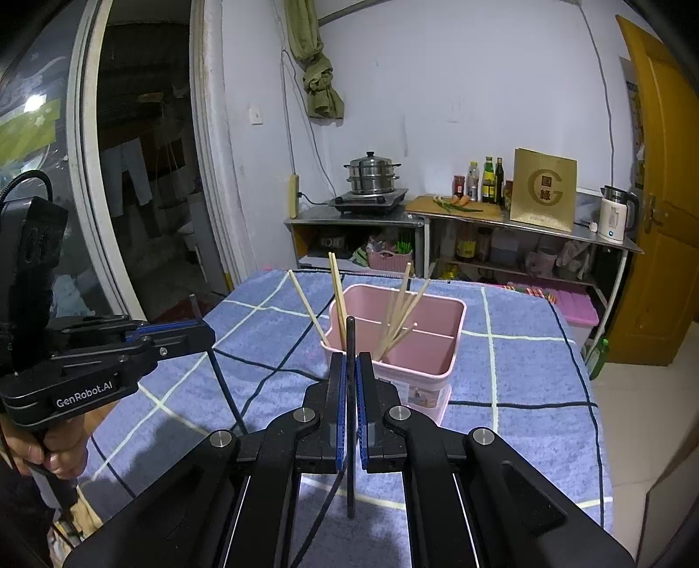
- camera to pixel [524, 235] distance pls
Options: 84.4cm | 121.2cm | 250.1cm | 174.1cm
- 121.2cm
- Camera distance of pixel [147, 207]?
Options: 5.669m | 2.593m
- 2.593m
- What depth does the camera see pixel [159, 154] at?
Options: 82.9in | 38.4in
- 82.9in
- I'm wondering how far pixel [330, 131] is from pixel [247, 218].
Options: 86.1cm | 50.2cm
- 86.1cm
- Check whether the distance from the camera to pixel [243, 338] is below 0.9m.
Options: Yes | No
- Yes
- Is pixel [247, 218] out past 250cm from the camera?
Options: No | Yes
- No
